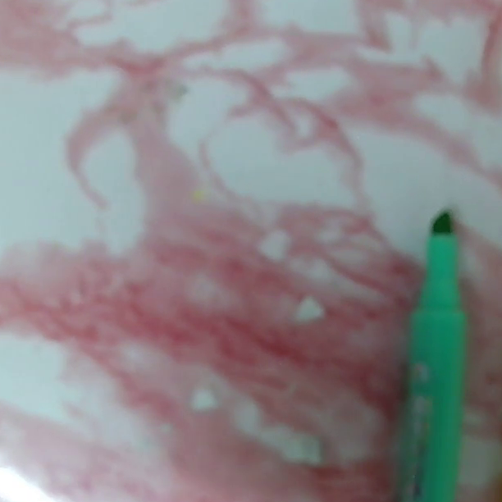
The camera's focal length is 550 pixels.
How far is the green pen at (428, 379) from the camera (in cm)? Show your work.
True span ≈ 1.5 cm
Opposite edges: (407, 378), (464, 382)
Span in the image = sqrt((464 - 407)^2 + (382 - 378)^2) = 57 px
Distance from the camera = focal length * true span / span in the image = 550 * 1.5 / 57 = 14.5 cm
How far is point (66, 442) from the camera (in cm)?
14.1
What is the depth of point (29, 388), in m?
0.142
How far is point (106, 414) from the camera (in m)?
0.142
